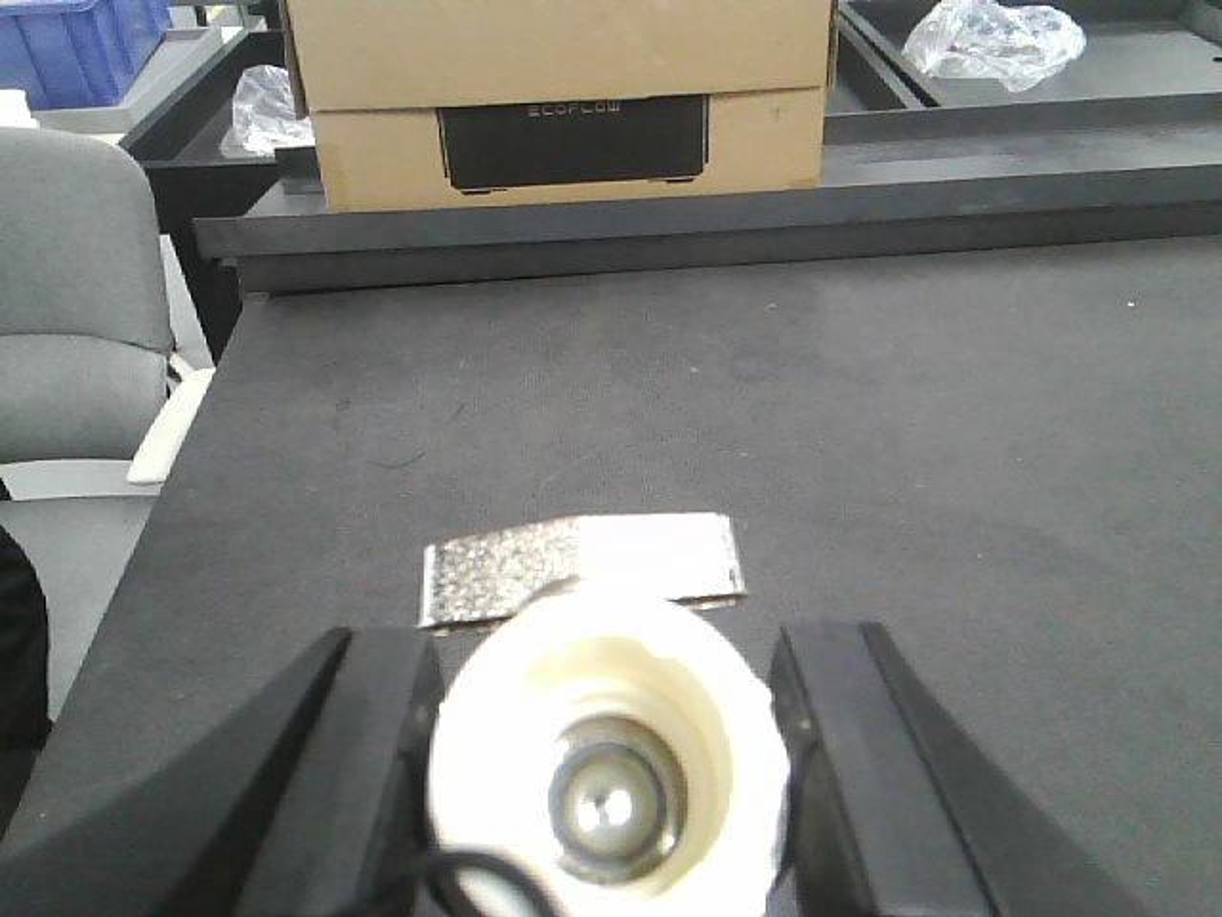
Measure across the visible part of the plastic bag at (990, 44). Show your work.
Physical size ≈ 27.8 cm
Edge pixels: (910, 36), (1079, 53)
Size in the image = √((1079 − 910)² + (53 − 36)²) = 170 px
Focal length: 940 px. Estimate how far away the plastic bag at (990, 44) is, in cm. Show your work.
Depth = focal length × physical size / size in the image = 940 × 27.8 / 170 = 153.7 cm
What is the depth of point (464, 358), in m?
0.825
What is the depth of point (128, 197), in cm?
107.1
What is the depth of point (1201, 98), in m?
1.150
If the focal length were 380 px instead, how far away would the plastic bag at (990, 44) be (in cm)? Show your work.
Depth = focal length × physical size / size in the image = 380 × 27.8 / 170 = 62.1 cm
